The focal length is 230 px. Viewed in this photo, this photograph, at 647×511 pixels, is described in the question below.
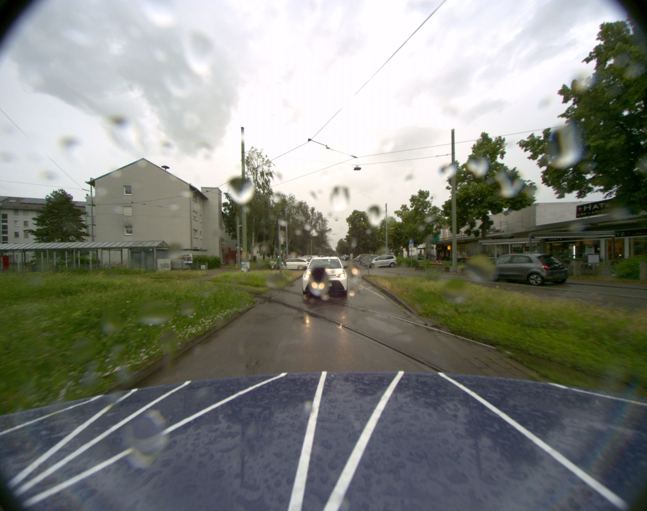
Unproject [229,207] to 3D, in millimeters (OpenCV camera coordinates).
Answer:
(-18269, -9765, 43728)

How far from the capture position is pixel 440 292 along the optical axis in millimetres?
7054

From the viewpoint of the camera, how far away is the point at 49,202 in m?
47.2

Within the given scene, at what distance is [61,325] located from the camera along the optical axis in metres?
3.86

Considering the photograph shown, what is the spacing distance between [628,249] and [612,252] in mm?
1796

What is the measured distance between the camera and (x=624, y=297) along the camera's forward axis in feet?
26.0

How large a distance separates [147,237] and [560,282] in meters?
40.2

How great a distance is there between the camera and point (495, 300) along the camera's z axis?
5.71 metres

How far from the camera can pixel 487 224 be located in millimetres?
23577

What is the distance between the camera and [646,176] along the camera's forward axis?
10.0 meters

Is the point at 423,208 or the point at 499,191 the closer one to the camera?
the point at 499,191

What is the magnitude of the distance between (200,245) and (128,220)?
8941 mm

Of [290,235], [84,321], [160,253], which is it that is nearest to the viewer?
[84,321]

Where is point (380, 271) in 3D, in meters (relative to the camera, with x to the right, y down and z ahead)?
(6.11, 1.43, 24.85)

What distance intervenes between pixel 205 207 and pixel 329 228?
42.4 m

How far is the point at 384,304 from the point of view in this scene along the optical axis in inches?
298

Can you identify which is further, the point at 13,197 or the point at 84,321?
the point at 13,197

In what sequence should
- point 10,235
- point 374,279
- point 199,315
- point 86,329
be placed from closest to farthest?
point 86,329
point 199,315
point 374,279
point 10,235

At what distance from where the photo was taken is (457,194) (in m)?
22.5

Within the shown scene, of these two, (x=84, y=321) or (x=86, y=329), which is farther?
(x=84, y=321)

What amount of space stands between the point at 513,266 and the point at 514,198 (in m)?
14.7

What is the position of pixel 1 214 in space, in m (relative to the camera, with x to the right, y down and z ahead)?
(-74.27, -10.04, 52.13)

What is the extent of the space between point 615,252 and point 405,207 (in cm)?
2760
